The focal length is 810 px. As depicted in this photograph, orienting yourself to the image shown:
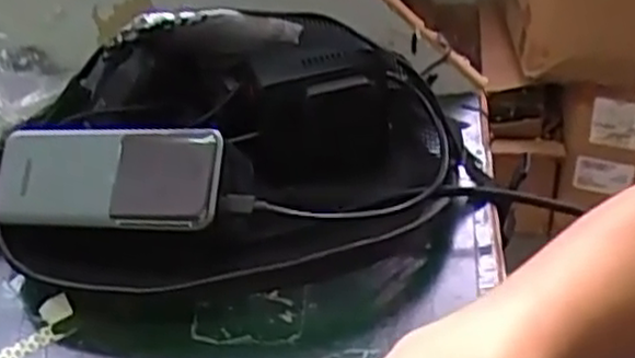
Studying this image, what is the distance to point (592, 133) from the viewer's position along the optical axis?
4.843 feet

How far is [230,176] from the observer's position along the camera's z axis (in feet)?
1.40

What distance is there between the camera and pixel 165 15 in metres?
0.44

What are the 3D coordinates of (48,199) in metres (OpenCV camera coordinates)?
(-0.143, 0.011, 0.429)

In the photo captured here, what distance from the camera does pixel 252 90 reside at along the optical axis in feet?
1.54

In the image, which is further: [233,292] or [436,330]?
[233,292]

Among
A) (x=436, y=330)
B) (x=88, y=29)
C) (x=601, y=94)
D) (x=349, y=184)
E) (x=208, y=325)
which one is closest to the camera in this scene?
(x=436, y=330)

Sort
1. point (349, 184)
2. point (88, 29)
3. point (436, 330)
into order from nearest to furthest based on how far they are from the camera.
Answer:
point (436, 330) < point (349, 184) < point (88, 29)

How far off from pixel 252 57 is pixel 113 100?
87 millimetres

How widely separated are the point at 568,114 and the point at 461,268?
109.7cm

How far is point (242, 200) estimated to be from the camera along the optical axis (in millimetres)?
404

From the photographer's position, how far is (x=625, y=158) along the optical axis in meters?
1.50

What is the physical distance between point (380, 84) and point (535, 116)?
1.17 metres

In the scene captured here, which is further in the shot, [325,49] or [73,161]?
[325,49]

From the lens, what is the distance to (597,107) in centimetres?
144.0

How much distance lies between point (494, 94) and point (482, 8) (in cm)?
47.5

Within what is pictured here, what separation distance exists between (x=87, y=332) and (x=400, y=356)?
20.3 centimetres

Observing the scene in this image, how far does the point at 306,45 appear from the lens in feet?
1.64

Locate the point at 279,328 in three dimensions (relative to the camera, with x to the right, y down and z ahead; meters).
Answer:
(-0.019, 0.074, 0.397)

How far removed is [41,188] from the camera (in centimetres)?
43.1

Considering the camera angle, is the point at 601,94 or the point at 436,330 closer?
the point at 436,330

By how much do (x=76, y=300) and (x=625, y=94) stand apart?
1.22 metres

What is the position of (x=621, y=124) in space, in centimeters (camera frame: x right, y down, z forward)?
(54.7, -9.9, 146.0)
